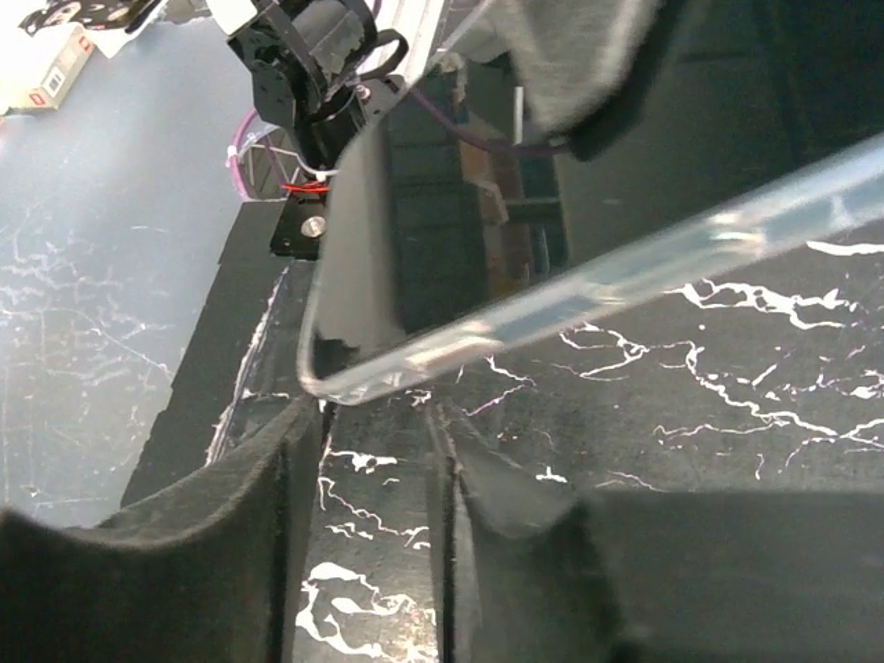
Camera-to-phone at (499,241) range, in inches? 3.7
Must the jaws be moved left so they line up with the phone at (499,241)? No
